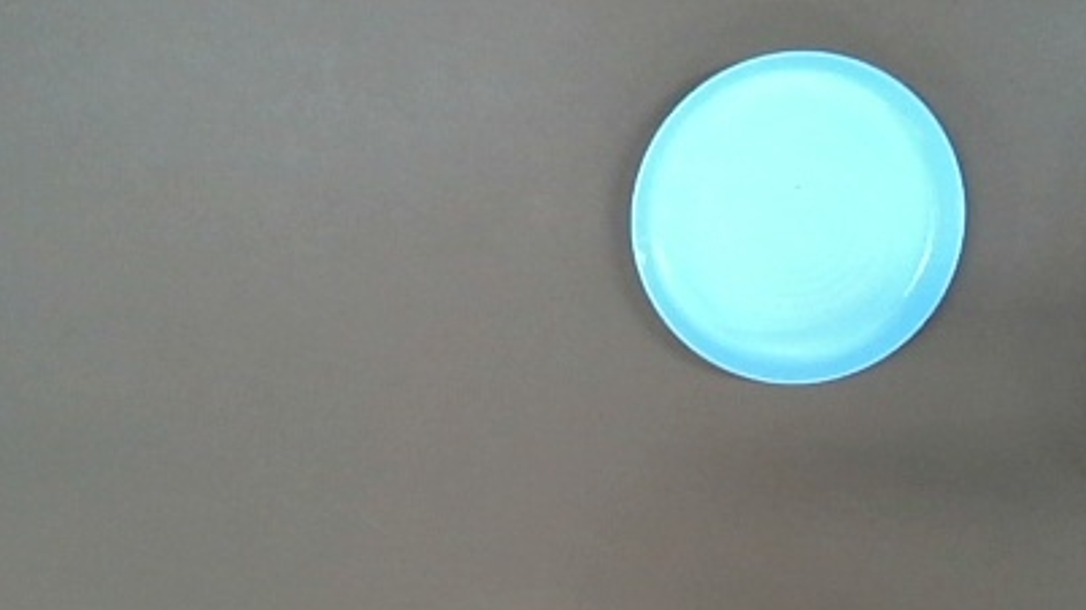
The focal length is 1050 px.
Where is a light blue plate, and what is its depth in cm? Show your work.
Location: (800, 192)
Opposite edges: (633, 217), (963, 217)
Size in the image = 963 - 633 = 330 px
Real size: about 18.4 cm
Distance from the camera = focal length * real size / size in the image = 1050 * 18.4 / 330 = 58.5 cm
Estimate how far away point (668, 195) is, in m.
0.59
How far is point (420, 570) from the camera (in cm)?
65.7
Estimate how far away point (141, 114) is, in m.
0.61
